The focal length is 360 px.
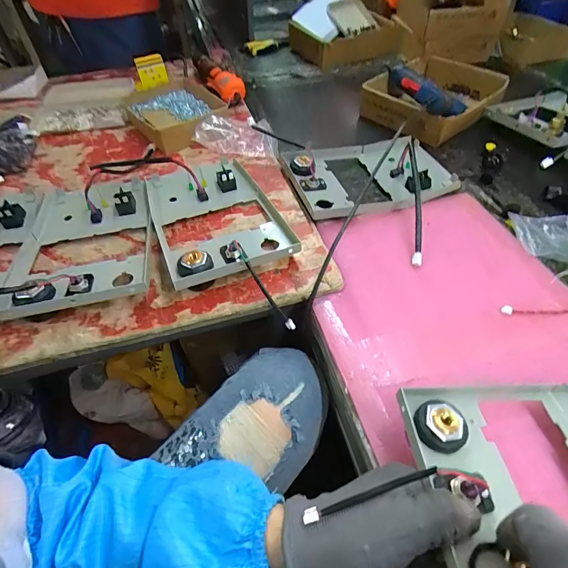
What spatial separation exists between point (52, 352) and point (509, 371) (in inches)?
17.80

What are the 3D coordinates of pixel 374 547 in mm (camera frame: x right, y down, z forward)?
(53, 154, 212)

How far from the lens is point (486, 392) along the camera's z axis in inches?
11.92

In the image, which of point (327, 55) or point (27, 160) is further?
point (327, 55)

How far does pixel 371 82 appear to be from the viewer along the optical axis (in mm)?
692

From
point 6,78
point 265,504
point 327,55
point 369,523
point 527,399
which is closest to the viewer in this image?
point 369,523

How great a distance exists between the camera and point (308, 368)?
39.8 cm

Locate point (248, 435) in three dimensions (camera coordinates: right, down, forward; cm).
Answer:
(-3.5, 15.0, 36.0)

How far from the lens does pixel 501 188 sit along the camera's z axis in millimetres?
535

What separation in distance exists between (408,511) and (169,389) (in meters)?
0.56

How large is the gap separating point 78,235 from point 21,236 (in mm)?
75

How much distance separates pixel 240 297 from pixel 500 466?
27.7cm

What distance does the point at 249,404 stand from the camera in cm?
37.0

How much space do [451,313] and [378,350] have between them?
98 millimetres

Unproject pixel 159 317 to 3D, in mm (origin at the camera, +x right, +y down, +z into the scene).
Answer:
(-134, 36, 392)

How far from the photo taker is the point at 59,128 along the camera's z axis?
66.0cm

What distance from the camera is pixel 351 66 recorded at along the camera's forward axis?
35.92 inches

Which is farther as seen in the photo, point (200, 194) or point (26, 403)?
point (26, 403)

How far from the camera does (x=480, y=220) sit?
48.6 centimetres

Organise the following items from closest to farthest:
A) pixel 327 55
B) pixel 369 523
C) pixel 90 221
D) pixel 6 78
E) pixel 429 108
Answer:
pixel 369 523 < pixel 90 221 < pixel 429 108 < pixel 6 78 < pixel 327 55

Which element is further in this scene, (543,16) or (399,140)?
(543,16)

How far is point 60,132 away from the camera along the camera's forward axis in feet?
2.06

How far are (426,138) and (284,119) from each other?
31.1cm
